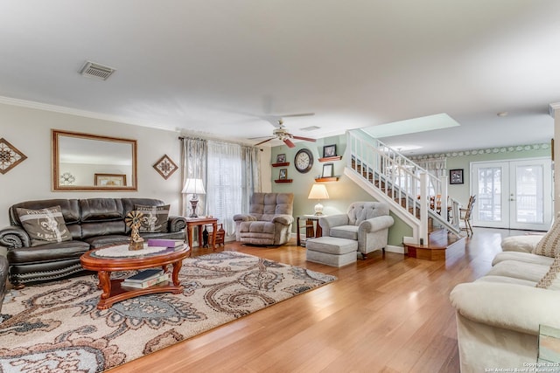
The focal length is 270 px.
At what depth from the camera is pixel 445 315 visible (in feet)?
7.80

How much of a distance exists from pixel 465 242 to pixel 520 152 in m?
3.95

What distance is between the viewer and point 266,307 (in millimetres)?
2566

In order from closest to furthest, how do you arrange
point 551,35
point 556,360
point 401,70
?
point 556,360
point 551,35
point 401,70

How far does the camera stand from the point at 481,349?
1.31 metres

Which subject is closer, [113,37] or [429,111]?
[113,37]

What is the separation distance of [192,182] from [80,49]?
2.91 m

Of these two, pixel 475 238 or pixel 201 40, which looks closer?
pixel 201 40

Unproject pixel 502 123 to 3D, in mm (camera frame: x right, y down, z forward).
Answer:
(4152, -1175, 5090)

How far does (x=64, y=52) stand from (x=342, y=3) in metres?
2.47

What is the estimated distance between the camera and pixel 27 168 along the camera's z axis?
3844 millimetres

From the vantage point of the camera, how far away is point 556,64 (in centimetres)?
270

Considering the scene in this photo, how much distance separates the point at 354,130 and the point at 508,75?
119 inches

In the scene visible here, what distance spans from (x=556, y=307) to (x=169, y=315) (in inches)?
99.4

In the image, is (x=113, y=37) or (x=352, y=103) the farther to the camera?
(x=352, y=103)

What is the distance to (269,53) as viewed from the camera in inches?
99.3

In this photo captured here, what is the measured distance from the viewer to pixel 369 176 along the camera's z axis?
5.61 m

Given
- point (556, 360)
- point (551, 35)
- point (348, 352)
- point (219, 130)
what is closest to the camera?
point (556, 360)

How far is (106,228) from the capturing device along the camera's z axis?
4129mm

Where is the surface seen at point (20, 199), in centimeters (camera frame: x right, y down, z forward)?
(-360, 18, 379)

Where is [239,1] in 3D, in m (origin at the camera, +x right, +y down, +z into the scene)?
(-0.27, -1.23, 1.81)

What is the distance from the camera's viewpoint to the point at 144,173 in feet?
16.1

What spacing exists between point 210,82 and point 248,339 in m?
2.68
